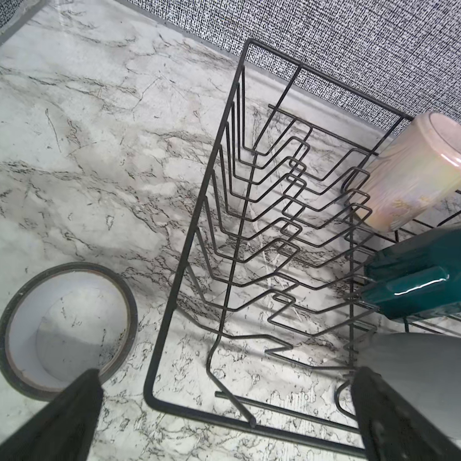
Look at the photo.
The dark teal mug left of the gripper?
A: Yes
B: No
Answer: B: No
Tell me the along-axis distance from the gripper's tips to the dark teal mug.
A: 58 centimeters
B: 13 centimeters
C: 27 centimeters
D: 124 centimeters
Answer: B: 13 centimeters
